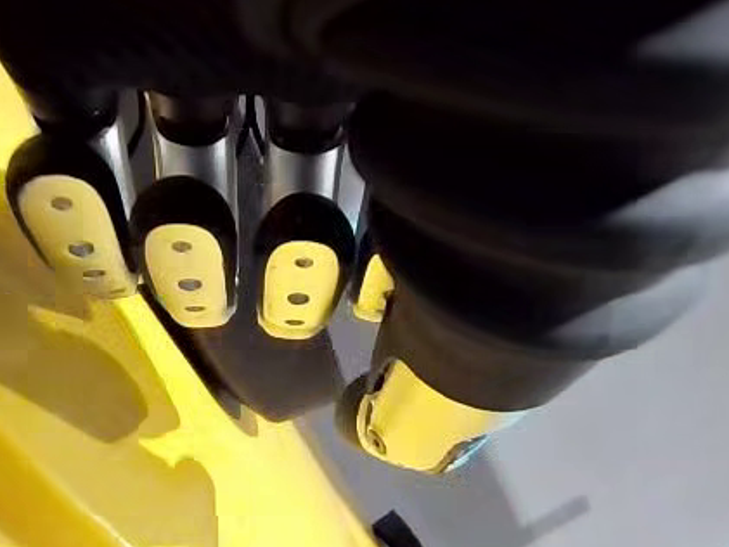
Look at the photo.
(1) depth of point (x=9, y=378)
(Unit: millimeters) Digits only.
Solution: 81
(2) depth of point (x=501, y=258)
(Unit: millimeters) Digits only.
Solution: 68
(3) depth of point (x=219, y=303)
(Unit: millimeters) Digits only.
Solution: 131
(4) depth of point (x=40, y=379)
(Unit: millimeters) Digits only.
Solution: 90
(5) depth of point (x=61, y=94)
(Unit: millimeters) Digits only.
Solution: 83
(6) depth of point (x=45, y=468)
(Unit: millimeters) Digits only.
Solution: 73
